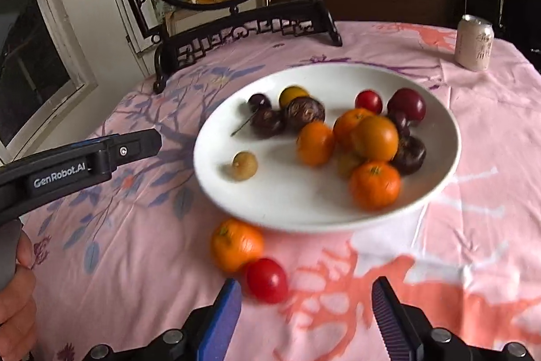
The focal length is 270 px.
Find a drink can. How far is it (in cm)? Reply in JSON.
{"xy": [474, 42], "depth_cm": 31.3}
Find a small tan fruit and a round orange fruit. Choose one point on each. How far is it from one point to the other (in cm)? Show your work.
Small tan fruit: at (244, 165), depth ≈ 23.7 cm
Round orange fruit: at (375, 138), depth ≈ 19.3 cm
Gap across the image ≈ 10.8 cm
Depth gap = 23.7 − 19.3 = 4.4 cm
Distance = √(gap across the image² + depth gap²) = √(10.8² + 4.4²) = 11.7 cm
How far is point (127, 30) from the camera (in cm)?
94.9
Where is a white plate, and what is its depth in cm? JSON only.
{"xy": [285, 195], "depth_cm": 23.4}
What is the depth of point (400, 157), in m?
0.21
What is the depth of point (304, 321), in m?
0.17
